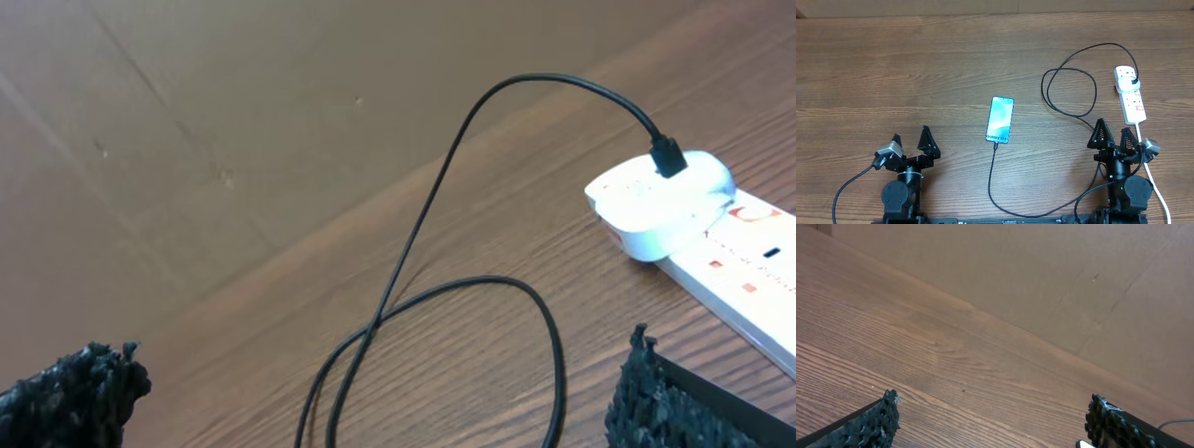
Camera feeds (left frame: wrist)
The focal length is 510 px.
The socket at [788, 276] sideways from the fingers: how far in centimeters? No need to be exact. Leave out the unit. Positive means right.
19

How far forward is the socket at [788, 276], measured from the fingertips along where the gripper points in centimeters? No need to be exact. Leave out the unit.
13

